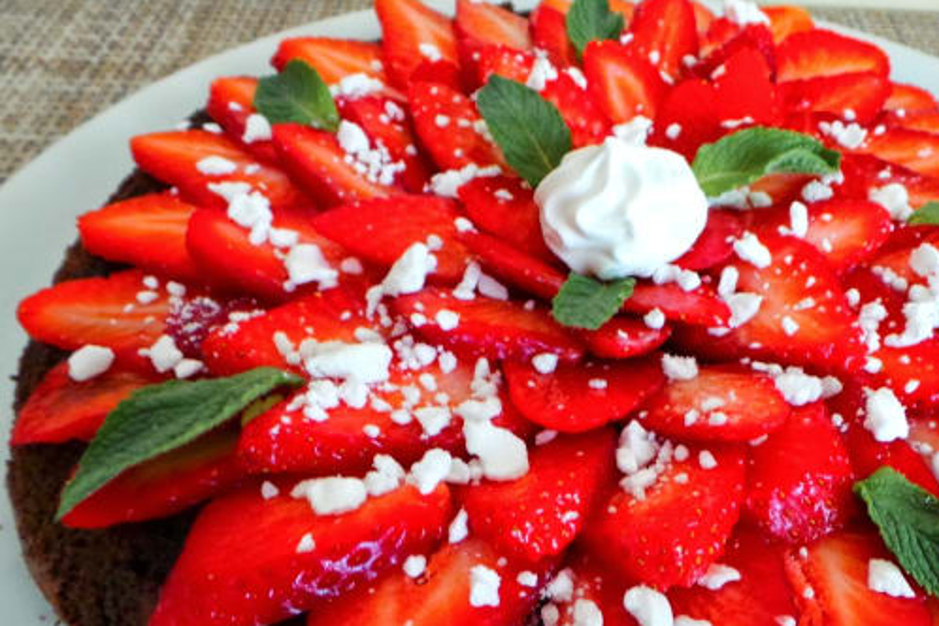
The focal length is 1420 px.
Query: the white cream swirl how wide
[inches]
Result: I'd estimate 1.1 inches.
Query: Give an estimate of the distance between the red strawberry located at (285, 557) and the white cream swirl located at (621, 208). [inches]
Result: approx 3.0 inches
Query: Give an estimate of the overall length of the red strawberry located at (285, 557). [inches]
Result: About 1.8 inches.
